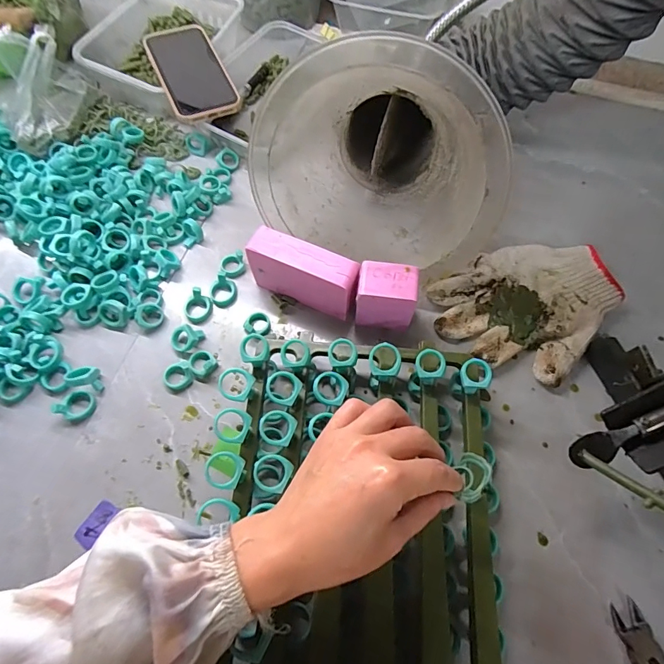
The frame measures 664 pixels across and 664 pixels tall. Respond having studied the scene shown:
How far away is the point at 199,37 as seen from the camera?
544mm

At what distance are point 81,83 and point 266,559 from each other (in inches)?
23.01

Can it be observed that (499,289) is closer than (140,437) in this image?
No

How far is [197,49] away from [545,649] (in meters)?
0.744

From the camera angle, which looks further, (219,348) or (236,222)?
(236,222)

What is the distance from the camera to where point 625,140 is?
0.555 m

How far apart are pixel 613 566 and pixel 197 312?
445 millimetres

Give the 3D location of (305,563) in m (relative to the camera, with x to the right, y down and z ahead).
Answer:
(-0.015, 0.130, 0.233)

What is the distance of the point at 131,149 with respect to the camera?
1.670 ft

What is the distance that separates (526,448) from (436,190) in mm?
262

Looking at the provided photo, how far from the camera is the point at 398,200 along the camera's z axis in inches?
17.81

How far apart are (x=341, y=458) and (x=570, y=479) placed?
240 millimetres

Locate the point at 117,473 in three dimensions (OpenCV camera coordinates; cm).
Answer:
(-19.0, 12.5, 36.9)

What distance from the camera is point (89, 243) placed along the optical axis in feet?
1.430

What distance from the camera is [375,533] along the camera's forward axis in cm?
23.9

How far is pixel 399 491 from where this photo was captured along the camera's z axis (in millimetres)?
241

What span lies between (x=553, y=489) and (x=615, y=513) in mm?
53

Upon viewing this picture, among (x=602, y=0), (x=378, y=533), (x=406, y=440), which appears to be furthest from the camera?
(x=602, y=0)

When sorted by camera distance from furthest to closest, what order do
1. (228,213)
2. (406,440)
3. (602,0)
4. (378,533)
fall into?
(228,213)
(602,0)
(406,440)
(378,533)

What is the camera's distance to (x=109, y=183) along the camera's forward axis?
18.75 inches

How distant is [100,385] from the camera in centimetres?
39.8

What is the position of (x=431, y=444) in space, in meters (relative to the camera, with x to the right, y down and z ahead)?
(0.070, 0.078, 0.290)

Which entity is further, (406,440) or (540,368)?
(540,368)
